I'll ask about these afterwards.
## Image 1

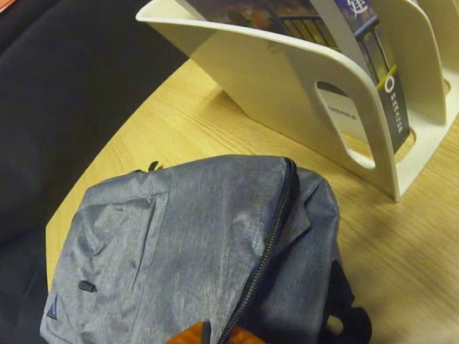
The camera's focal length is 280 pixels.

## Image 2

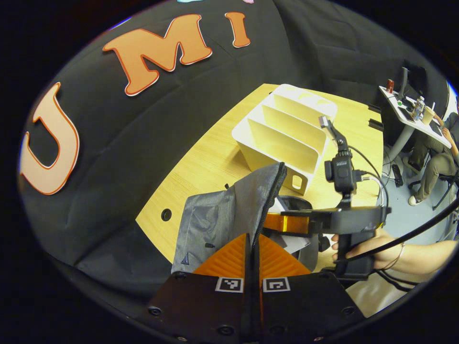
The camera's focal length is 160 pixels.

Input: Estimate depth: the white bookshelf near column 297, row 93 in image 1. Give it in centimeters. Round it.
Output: 17 cm.
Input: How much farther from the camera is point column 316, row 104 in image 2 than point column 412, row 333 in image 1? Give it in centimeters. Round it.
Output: 34 cm.
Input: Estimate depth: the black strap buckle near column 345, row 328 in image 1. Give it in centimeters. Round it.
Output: 14 cm.
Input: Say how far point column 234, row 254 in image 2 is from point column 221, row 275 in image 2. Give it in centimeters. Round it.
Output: 3 cm.
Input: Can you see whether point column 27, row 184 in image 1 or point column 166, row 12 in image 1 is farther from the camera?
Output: Point column 27, row 184 in image 1.
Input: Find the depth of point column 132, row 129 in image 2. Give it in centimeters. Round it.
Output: 40 cm.
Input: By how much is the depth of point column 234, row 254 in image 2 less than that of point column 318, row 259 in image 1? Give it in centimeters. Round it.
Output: 7 cm.
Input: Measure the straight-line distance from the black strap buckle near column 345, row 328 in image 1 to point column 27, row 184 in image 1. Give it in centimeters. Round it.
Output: 64 cm.
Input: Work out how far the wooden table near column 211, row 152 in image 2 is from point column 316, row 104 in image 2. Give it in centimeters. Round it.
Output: 49 cm.
